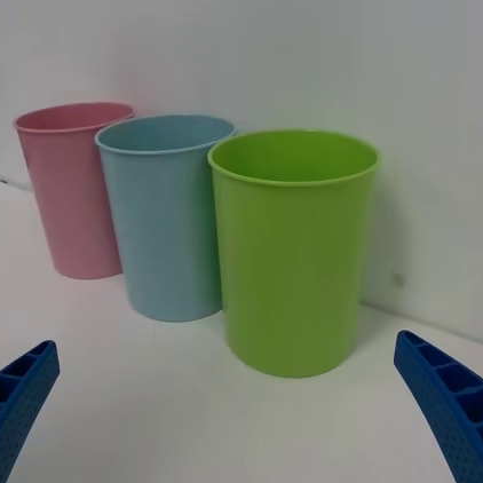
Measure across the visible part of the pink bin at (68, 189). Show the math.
Physical span ≈ 26.5 cm
Opposite edges: (74, 104), (74, 278)
Span in pixels = 278 - 104 = 174 px
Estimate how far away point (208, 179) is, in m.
0.481
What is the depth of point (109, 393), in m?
0.463
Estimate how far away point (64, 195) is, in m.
0.592
